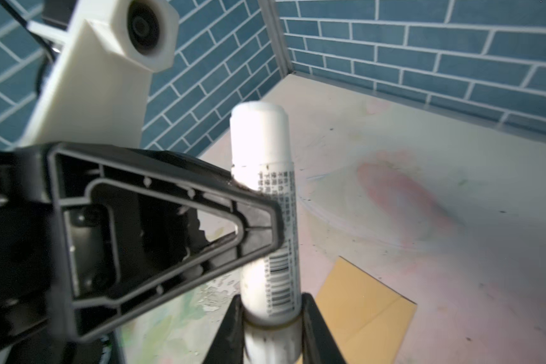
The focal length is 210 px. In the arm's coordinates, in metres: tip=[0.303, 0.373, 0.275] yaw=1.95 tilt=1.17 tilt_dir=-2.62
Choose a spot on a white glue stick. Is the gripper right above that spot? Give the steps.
White glue stick: at (261, 148)
Spot straight below the gripper: (267, 305)
Offset right in the picture ≈ 0.016 m (measured parallel to the ground, though from here the point appears left of the landing spot)
Offset up in the picture ≈ 0.037 m
Picture right, in the arm's axes = (cos(yaw), sin(yaw)) = (cos(1.95), sin(1.95)) = (-0.370, 0.929)
Picture up, in the arm's axes = (-sin(yaw), cos(yaw)) = (-0.929, -0.370)
Move = offset right · picture right + offset up · picture up = 0.016 · (-0.370, 0.929) + 0.037 · (-0.929, -0.370) = (-0.040, 0.001) m
Goal = tip + move = (0.303, 0.373) + (-0.040, 0.001) = (0.263, 0.374) m
Distance to move = √((-0.040)² + 0.001²) = 0.040 m
Lined up (within 0.02 m)? 0.040 ≥ 0.02, so no
